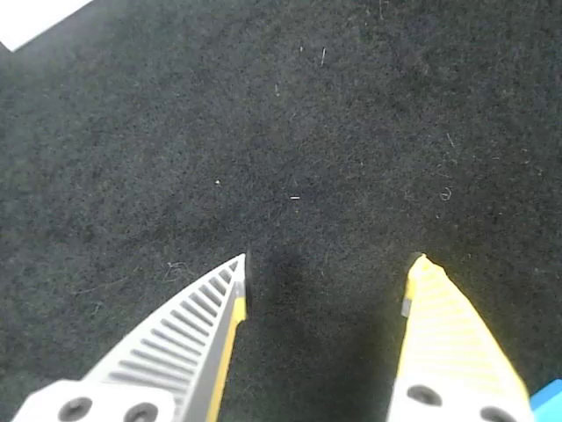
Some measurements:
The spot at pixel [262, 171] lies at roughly 5.6in from the camera.
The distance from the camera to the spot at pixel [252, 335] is 5.6in.
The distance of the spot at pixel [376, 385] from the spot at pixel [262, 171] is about 3.4in.
